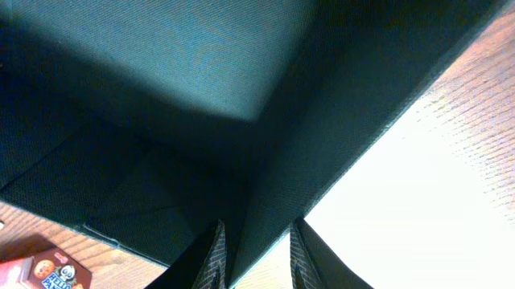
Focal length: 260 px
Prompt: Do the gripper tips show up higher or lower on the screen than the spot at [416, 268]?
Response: higher

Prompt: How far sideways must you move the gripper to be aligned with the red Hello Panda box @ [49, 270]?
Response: 22.9 cm left

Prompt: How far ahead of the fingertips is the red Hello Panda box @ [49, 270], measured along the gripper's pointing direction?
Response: 12.9 cm

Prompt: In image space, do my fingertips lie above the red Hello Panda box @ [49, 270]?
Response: yes

